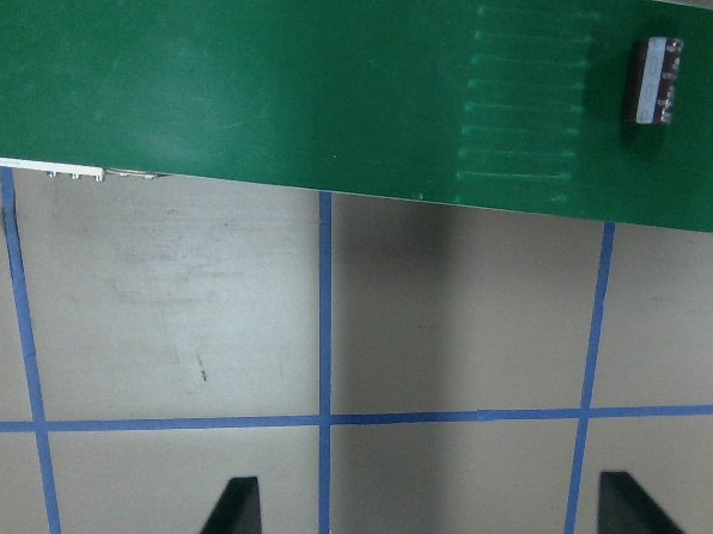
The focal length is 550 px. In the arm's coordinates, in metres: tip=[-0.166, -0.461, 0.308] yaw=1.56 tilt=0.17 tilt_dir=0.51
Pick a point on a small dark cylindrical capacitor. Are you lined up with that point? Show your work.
Small dark cylindrical capacitor: pixel (656, 61)
Spot straight below the gripper: (364, 264)
Error right in the image ~ 0.190 m
Error up in the image ~ 0.149 m
Image right, in the arm's axes = (cos(yaw), sin(yaw)) = (cos(1.56), sin(1.56)) = (0.011, 1.000)
Image up, in the arm's axes = (-sin(yaw), cos(yaw)) = (-1.000, 0.011)
Move = error right * image right + error up * image up = 0.190 * (0.011, 1.000) + 0.149 * (-1.000, 0.011) = (-0.147, 0.192) m
Target = tip + move = (-0.166, -0.461) + (-0.147, 0.192) = (-0.313, -0.269) m
Distance to move = sqrt((-0.147)**2 + 0.192**2) = 0.242 m
Lined up (within 0.02 m)? 0.242 >= 0.02, so no
